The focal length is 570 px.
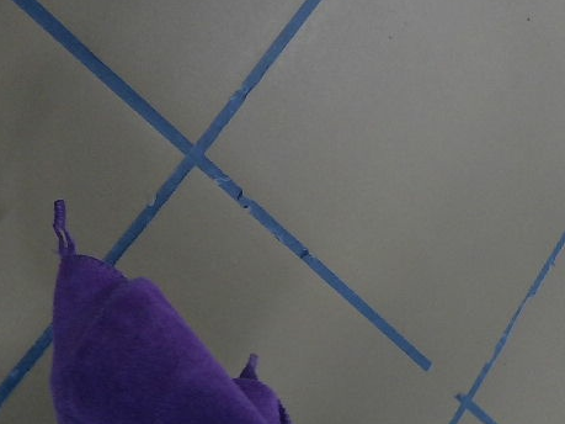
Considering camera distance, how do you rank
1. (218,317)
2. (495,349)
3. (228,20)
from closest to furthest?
(228,20)
(218,317)
(495,349)

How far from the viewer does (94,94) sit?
0.36 metres

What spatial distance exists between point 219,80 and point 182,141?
2.04 inches

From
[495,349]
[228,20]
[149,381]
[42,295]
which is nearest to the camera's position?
[149,381]

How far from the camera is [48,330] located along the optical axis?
14.71 inches

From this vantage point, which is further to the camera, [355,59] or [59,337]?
[355,59]

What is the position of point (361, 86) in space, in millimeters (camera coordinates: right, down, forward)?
(65, -104, 475)

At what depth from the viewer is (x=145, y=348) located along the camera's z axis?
22.4cm

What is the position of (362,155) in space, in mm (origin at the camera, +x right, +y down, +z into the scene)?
(67, -48, 487)

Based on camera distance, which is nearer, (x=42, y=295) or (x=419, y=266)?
(x=42, y=295)

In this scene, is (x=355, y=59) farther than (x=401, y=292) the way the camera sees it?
No

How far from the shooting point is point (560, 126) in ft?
2.02

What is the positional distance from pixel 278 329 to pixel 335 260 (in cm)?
7.5

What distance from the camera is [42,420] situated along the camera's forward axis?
0.38 metres

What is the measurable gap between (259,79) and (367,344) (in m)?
0.26

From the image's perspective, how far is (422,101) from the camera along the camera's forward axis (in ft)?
1.68

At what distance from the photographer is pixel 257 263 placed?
0.45m

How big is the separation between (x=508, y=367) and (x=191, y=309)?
38.3cm

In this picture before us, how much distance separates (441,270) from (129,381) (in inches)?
15.70

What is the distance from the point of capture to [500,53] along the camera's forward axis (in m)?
0.55

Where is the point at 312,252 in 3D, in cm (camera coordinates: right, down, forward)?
(2.4, 3.3, 47.5)

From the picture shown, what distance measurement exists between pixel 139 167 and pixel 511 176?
1.261ft

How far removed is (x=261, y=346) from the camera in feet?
1.52
